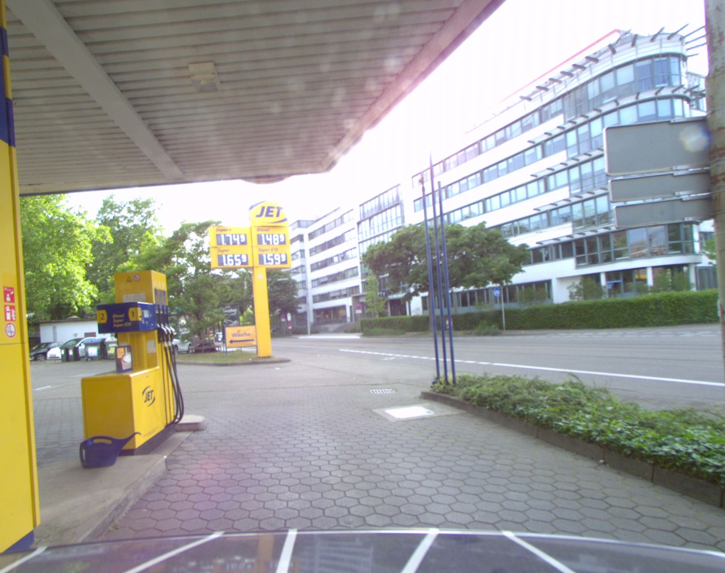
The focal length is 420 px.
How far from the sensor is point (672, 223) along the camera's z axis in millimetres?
7254

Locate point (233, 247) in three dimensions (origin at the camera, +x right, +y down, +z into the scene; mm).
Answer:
(-6405, -1876, 19816)

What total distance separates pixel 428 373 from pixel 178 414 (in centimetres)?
1024

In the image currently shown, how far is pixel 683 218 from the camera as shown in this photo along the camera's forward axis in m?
7.22

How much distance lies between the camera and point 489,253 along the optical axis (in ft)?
108

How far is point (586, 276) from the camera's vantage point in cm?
4295

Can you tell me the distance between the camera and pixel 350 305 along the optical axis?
233ft

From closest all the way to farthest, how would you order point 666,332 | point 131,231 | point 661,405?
point 661,405 → point 666,332 → point 131,231

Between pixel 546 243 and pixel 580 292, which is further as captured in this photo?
pixel 546 243

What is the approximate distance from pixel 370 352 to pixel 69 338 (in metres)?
27.1

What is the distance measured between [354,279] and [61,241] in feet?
145

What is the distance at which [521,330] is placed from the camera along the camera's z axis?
33.6m

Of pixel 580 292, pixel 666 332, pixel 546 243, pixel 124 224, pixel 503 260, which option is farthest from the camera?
pixel 124 224

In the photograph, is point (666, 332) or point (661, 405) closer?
point (661, 405)

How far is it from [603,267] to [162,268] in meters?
33.8

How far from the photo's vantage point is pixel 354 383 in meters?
12.0

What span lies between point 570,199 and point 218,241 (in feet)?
104

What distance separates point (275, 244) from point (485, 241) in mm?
17487

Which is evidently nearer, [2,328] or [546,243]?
[2,328]

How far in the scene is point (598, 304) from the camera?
29.1 m

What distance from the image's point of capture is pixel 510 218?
44.6 metres

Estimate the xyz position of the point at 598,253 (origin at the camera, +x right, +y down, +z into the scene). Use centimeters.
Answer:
(1846, -245, 3774)

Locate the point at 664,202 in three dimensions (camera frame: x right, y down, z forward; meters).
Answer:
(4.37, -1.20, 7.21)
